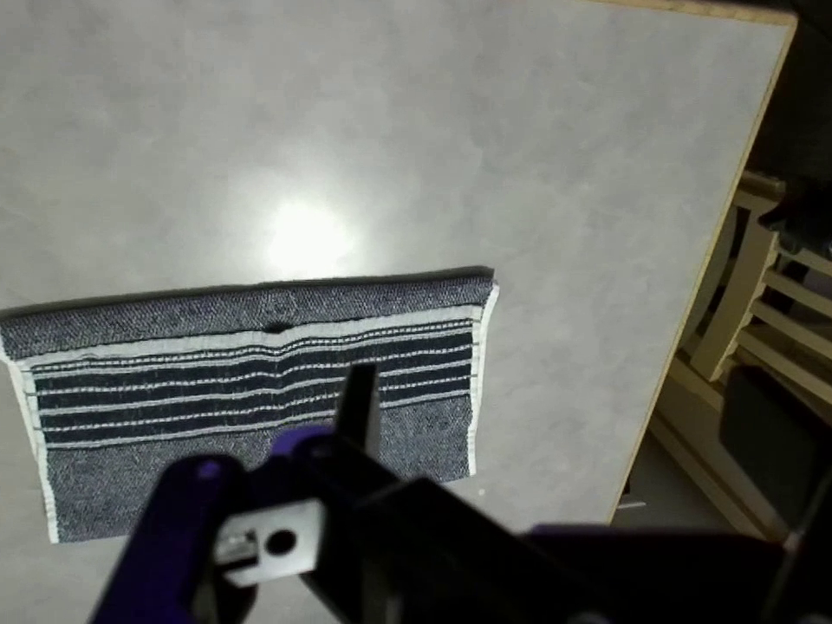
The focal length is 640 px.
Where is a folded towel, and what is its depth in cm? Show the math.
Pixel: (237, 388)
Edges: (26, 427), (482, 370)
Apparent span = √((482 − 26)² + (427 − 370)²) = 460 px
True span ≈ 40.9 cm
Depth = focal length × true span / apparent span = 640 × 40.9 / 460 = 56.9 cm
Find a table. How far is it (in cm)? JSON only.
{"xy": [107, 174], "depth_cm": 46.6}
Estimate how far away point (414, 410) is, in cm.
64.7
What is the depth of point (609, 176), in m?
0.59
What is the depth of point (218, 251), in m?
0.52
